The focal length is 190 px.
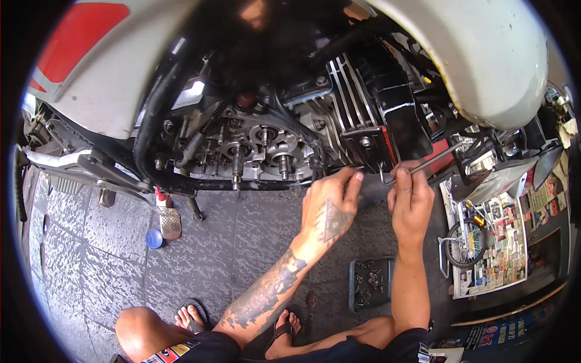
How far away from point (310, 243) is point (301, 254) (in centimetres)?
1.9

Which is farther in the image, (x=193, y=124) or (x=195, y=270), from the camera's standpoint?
(x=195, y=270)

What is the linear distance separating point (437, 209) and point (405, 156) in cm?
194.9

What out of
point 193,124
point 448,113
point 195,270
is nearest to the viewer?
point 193,124

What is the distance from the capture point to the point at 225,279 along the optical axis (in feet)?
1.684

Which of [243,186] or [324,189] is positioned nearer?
[324,189]

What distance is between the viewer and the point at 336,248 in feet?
2.572

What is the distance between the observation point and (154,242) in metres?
0.404

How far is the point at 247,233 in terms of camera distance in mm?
616

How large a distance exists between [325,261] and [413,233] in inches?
22.84

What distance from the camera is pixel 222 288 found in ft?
1.625

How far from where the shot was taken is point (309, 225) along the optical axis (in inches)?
9.53

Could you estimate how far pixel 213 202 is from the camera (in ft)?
1.947

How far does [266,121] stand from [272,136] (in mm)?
52

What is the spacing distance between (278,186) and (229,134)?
170mm

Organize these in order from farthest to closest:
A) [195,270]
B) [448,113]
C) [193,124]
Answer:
[195,270]
[448,113]
[193,124]

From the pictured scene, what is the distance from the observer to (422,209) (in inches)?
7.85

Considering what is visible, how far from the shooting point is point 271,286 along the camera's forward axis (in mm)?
227

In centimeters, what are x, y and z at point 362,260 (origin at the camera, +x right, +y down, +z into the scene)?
(31.0, 39.1, 81.7)

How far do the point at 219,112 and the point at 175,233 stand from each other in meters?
0.228

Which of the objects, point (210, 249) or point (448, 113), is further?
point (210, 249)

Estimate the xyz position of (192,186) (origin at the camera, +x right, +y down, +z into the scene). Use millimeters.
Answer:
(-196, 12, 303)

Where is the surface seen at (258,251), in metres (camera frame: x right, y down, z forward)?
(-0.144, 0.250, 0.608)
